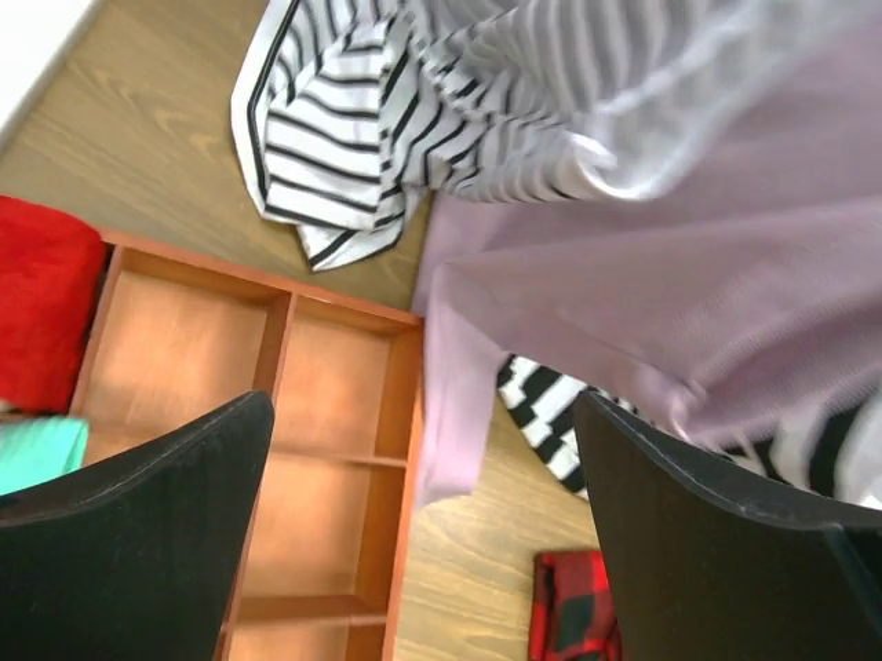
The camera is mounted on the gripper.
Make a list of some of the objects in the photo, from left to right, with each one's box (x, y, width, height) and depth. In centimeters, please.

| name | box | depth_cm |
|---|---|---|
| red folded cloth | [0, 196, 106, 217] | 21.7 |
| turquoise folded cloth | [0, 417, 88, 79] | 20.2 |
| wooden compartment box | [72, 233, 350, 428] | 29.4 |
| black white striped cloth | [498, 355, 384, 155] | 17.7 |
| red black plaid cloth | [529, 551, 94, 110] | 39.9 |

